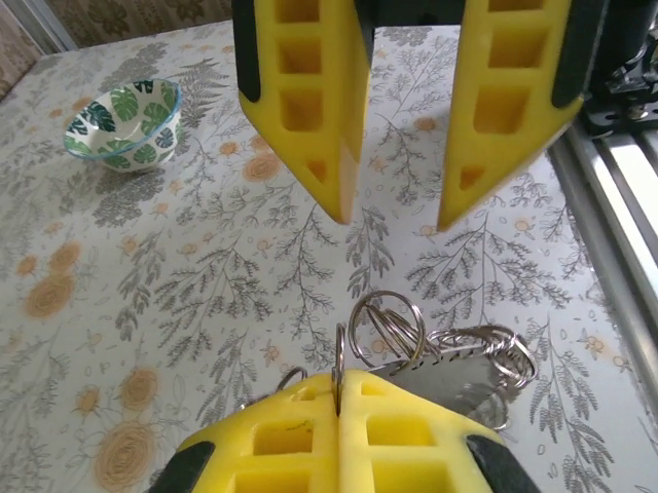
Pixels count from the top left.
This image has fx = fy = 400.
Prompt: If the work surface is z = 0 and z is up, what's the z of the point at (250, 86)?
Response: approximately 202 mm

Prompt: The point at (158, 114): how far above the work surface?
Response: approximately 23 mm

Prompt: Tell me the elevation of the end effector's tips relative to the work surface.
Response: approximately 157 mm

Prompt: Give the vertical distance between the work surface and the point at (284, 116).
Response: approximately 195 mm

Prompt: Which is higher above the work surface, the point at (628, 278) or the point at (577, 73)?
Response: the point at (577, 73)

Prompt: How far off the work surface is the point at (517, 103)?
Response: approximately 193 mm

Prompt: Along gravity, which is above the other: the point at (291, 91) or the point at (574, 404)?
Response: the point at (291, 91)

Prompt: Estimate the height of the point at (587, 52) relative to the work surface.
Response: approximately 202 mm

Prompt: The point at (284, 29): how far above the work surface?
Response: approximately 211 mm

